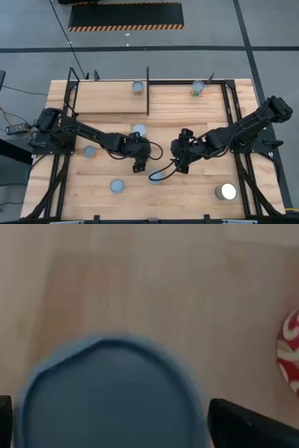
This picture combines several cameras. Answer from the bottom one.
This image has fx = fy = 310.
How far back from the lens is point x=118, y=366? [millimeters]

109mm

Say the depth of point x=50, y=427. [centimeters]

10.1cm

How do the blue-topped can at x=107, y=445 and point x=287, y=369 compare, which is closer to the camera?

the blue-topped can at x=107, y=445

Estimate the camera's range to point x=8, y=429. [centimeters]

9.1cm

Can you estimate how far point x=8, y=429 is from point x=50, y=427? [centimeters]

1.4cm

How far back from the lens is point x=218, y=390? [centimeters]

17.0cm

